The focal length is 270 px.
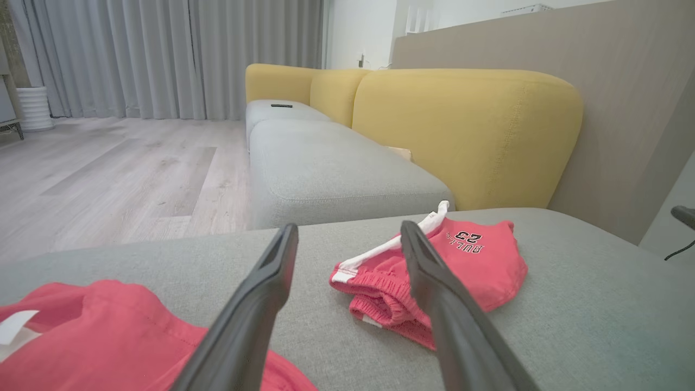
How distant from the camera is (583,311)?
30.2cm

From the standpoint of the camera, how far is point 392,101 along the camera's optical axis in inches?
47.32

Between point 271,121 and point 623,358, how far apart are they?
1.487 m

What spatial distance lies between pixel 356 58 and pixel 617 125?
207.6 cm

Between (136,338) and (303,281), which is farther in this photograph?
(303,281)

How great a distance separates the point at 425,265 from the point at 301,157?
0.792 m

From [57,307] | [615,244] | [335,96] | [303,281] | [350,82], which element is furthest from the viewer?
[335,96]

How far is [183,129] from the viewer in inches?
103.58

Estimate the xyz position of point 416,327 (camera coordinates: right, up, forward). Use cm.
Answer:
(6.6, -11.4, 25.2)

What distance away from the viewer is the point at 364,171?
2.516 feet

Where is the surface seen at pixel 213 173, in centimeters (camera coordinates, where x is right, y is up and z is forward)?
(-83.0, 20.9, 163.0)

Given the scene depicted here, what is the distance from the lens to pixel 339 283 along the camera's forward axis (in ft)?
0.905

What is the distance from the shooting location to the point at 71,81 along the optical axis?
2649 mm

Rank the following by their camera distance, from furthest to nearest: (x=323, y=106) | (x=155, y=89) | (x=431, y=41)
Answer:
(x=155, y=89)
(x=323, y=106)
(x=431, y=41)

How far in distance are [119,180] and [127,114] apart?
7.172 feet

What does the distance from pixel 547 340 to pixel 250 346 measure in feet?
1.040

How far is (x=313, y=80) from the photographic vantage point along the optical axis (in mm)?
2536

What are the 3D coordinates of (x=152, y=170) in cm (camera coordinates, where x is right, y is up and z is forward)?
(-118.4, 22.6, 158.7)

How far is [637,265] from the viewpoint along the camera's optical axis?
41.7 centimetres

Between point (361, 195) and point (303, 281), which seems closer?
point (303, 281)

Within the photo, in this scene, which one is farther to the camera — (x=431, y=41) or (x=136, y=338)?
(x=431, y=41)

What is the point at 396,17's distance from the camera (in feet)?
5.489

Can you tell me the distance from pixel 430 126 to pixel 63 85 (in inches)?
151.65
